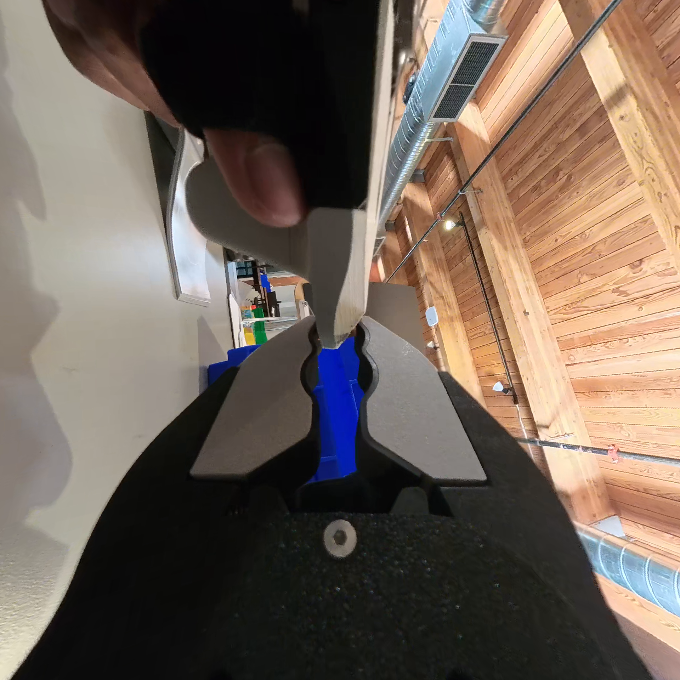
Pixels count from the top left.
depth at the point at (166, 392) ... 210 mm.
the point at (436, 207) distance from lens ... 4166 mm.
proximity winner the point at (138, 222) vs the point at (319, 294) ... The point at (319, 294).
